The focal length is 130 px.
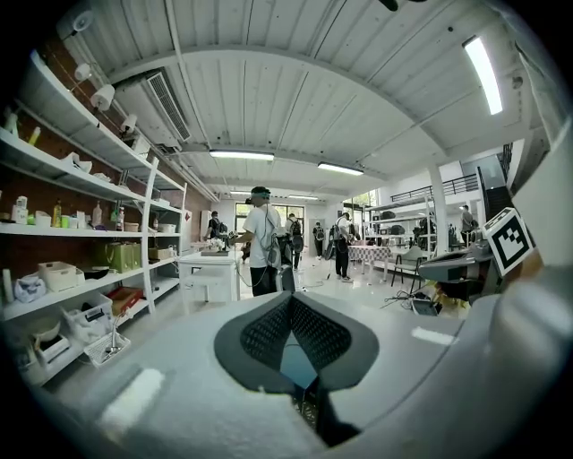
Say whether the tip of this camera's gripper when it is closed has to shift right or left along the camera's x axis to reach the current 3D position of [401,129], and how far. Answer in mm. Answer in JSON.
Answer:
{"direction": "right", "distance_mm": 1944}

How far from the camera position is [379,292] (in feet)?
6.530

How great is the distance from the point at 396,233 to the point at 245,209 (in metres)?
4.688

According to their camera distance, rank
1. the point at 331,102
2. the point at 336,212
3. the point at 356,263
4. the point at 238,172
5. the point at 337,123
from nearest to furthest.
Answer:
the point at 331,102, the point at 337,123, the point at 238,172, the point at 356,263, the point at 336,212

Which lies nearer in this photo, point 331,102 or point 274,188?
point 331,102

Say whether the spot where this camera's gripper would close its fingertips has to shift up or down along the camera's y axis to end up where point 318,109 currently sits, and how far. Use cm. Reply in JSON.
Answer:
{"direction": "up", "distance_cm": 176.8}

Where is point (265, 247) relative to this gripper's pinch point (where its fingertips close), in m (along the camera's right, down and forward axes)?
(-0.225, 0.150, 1.114)

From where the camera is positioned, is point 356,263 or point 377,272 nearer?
point 377,272

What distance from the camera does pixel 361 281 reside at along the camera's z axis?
2.612m

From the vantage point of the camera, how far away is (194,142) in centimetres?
218.4

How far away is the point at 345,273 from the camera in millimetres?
3006

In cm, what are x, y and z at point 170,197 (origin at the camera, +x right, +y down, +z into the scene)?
(-241.1, -57.3, 221.0)

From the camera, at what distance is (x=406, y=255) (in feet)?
7.238

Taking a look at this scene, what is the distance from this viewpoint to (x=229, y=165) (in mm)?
3257

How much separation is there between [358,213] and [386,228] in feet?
7.068

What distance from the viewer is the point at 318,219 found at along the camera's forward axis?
17.545 feet

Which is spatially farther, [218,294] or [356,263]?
[356,263]

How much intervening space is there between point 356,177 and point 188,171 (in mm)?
4541

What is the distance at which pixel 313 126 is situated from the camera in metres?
1.990

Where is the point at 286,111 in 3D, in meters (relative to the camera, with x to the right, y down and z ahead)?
(-0.033, -1.722, 1.686)

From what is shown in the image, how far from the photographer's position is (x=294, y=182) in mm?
4469

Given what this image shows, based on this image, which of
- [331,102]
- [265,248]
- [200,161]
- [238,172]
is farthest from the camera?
[238,172]

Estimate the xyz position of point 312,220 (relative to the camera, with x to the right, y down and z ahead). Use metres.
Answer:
(0.949, -0.193, 5.338)

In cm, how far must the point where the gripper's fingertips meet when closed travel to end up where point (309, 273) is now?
352.8

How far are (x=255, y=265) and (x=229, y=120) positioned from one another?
225.5 centimetres

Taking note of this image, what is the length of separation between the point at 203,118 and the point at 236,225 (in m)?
3.505

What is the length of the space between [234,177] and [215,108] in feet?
8.729
